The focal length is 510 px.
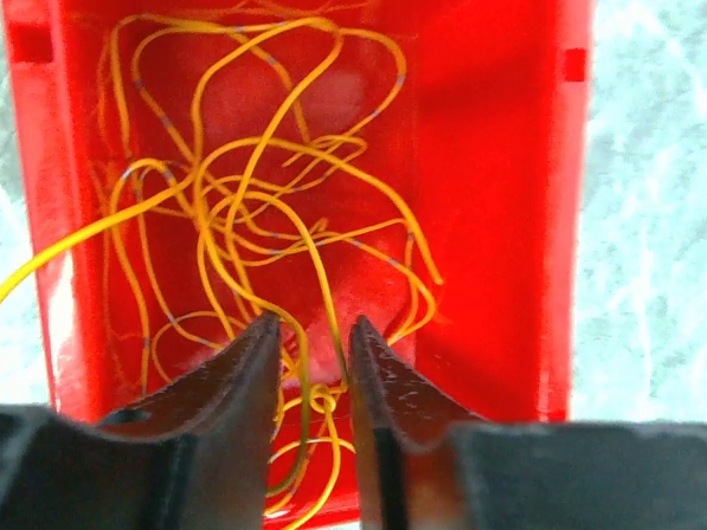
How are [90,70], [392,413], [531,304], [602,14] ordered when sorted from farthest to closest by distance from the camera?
[602,14] → [531,304] → [90,70] → [392,413]

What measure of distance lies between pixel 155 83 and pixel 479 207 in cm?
10.7

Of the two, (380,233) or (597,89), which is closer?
(380,233)

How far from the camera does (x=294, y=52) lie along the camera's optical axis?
17.0cm

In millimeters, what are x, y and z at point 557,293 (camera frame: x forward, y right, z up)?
(127, 50, -7)

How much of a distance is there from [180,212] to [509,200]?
0.334 ft

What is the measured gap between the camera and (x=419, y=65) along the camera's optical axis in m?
0.178

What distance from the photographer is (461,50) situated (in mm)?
152

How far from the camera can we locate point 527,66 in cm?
12.5

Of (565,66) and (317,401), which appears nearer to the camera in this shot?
(565,66)

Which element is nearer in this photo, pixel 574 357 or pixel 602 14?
pixel 602 14

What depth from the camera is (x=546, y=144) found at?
12.1 cm

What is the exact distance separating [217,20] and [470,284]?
11.6 cm

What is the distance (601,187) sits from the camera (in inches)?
8.64

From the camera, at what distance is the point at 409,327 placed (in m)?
0.197

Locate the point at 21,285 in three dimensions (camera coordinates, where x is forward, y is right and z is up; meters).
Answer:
(0.161, -0.108, -0.007)

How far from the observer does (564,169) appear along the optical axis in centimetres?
12.2

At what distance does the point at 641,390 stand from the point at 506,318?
14.8 centimetres

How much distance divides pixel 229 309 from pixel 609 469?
0.510 ft

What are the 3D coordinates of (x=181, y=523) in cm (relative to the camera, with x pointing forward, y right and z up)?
(5.8, -2.0, -3.0)

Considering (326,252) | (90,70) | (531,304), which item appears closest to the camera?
(90,70)

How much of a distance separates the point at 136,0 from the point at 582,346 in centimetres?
21.9

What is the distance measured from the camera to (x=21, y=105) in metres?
0.087
